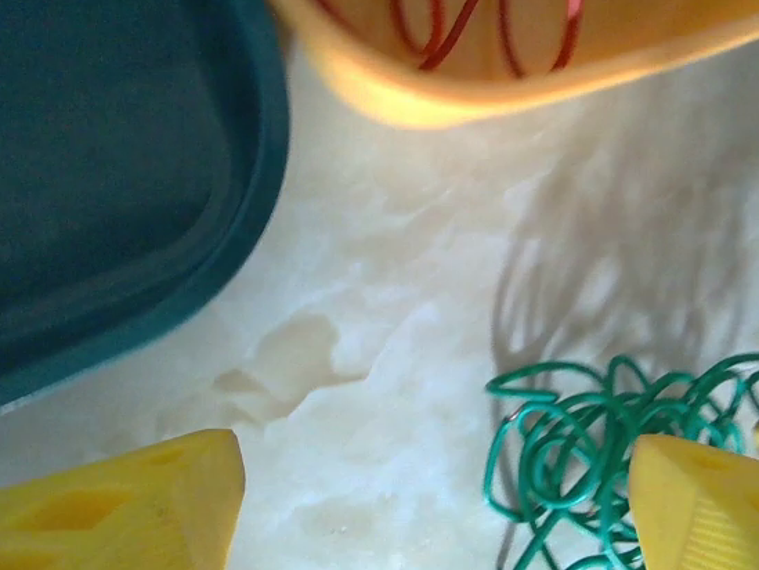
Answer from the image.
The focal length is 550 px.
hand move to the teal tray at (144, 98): left by 3.4 inches, then up by 1.8 inches, then forward by 3.7 inches
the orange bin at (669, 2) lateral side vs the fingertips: right
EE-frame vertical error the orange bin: up by 2.8 inches
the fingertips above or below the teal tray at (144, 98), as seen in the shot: below
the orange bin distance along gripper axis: 5.7 inches
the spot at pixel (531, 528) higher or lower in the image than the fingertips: lower
